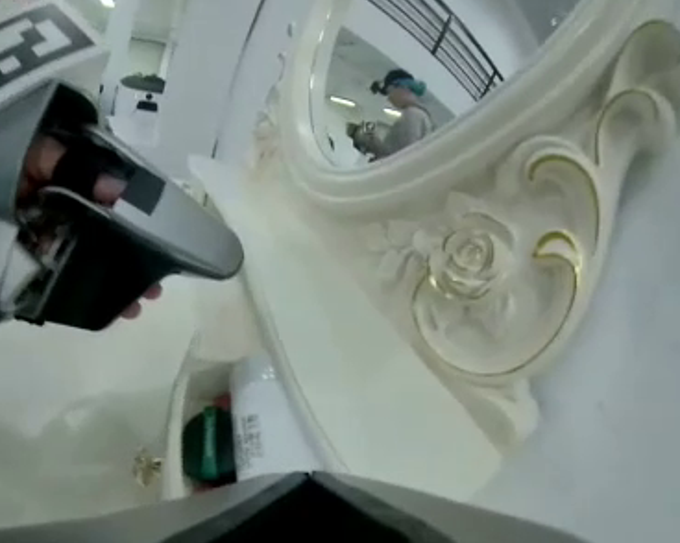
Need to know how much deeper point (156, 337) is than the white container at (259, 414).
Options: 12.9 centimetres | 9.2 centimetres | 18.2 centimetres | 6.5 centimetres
9.2 centimetres

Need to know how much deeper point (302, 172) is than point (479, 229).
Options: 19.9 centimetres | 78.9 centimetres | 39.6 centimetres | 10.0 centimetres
19.9 centimetres

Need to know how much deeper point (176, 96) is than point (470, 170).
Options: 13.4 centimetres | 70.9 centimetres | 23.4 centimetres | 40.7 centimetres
70.9 centimetres

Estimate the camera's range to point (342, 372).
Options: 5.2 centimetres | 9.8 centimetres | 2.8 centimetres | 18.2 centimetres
18.2 centimetres

